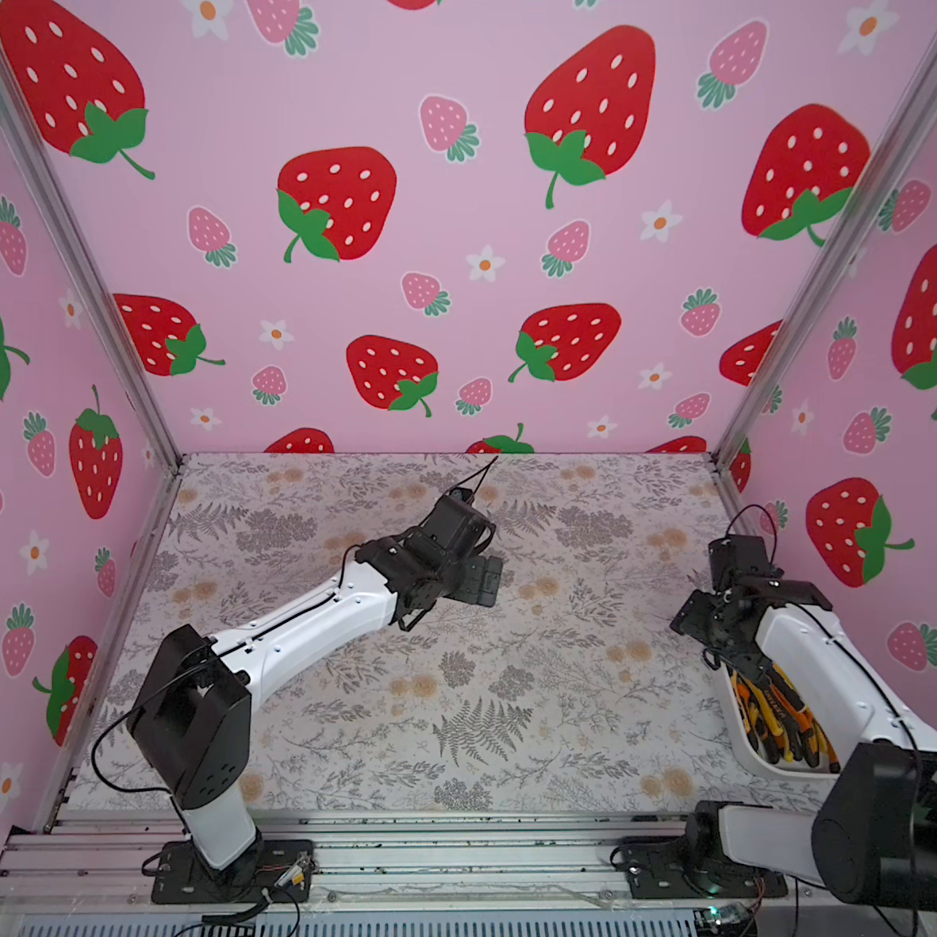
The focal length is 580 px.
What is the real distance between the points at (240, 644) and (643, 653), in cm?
71.2
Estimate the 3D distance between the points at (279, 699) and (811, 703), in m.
0.70
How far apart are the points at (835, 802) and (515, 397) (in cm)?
86.1
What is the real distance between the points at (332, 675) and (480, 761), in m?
0.26
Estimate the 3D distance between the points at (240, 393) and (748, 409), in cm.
101.5
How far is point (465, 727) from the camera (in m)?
0.87
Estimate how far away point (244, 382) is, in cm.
112.9
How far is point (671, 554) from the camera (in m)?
1.08
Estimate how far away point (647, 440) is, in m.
1.26
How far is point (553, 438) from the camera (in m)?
1.24
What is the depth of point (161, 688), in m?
0.47
